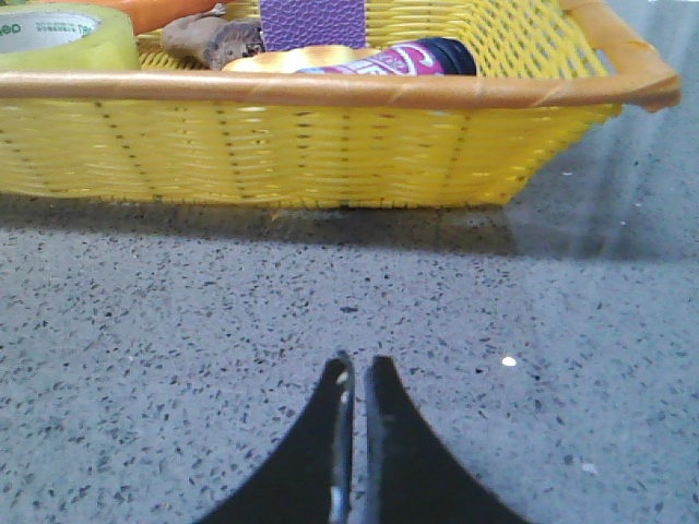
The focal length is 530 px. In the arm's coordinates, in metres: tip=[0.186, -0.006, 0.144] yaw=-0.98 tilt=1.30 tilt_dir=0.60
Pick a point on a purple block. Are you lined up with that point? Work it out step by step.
Purple block: pixel (295, 24)
Where the gripper would land if lowered vertically: (362, 491)
Offset right in the image ≈ -0.028 m
Offset up in the image ≈ 0.245 m
Image right, in the arm's axes = (cos(yaw), sin(yaw)) = (cos(-0.98), sin(-0.98)) = (0.557, -0.830)
Image up, in the arm's axes = (-sin(yaw), cos(yaw)) = (0.830, 0.557)
Move = offset right × image right + offset up × image up = -0.028 × (0.557, -0.830) + 0.245 × (0.830, 0.557) = (0.188, 0.160) m
New position = tip + move = (0.186, -0.006) + (0.188, 0.160) = (0.374, 0.154) m
Length of the move = √(0.188² + 0.160²) = 0.247 m
Lined up (within 0.02 m)? 0.247 ≥ 0.02, so no
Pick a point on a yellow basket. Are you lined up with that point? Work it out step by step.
Yellow basket: pixel (158, 131)
Where the gripper would land if lowered vertically: (362, 491)
Offset right in the image ≈ -0.066 m
Offset up in the image ≈ 0.102 m
Image right, in the arm's axes = (cos(yaw), sin(yaw)) = (cos(-0.98), sin(-0.98)) = (0.557, -0.830)
Image up, in the arm's axes = (-sin(yaw), cos(yaw)) = (0.830, 0.557)
Move = offset right × image right + offset up × image up = -0.066 × (0.557, -0.830) + 0.102 × (0.830, 0.557) = (0.048, 0.112) m
New position = tip + move = (0.186, -0.006) + (0.048, 0.112) = (0.234, 0.106) m
Length of the move = √(0.048² + 0.112²) = 0.122 m
Lined up (within 0.02 m)? 0.122 ≥ 0.02, so no
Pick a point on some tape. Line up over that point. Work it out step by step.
Tape: pixel (57, 35)
Where the gripper would land if lowered vertically: (362, 491)
Offset right in the image ≈ -0.164 m
Offset up in the image ≈ 0.249 m
Image right, in the arm's axes = (cos(yaw), sin(yaw)) = (cos(-0.98), sin(-0.98)) = (0.557, -0.830)
Image up, in the arm's axes = (-sin(yaw), cos(yaw)) = (0.830, 0.557)
Move = offset right × image right + offset up × image up = -0.164 × (0.557, -0.830) + 0.249 × (0.830, 0.557) = (0.115, 0.275) m
New position = tip + move = (0.186, -0.006) + (0.115, 0.275) = (0.301, 0.269) m
Length of the move = √(0.115² + 0.275²) = 0.298 m
Lined up before moving (within 0.02 m)? 0.298 ≥ 0.02, so no
